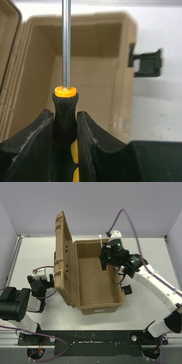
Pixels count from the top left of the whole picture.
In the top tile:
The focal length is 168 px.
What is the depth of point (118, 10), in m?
0.525
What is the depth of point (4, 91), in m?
0.345
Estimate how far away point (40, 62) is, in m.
0.438
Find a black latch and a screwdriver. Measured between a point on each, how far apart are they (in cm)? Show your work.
Black latch: at (146, 63), depth ≈ 31.5 cm
Screwdriver: at (64, 103), depth ≈ 12.9 cm
Offset in the image plane ≈ 16.4 cm
Depth offset = 31.5 - 12.9 = 18.6 cm
Straight-line distance = √(offset in the image plane² + depth offset²) = √(16.4² + 18.6²) = 24.8 cm
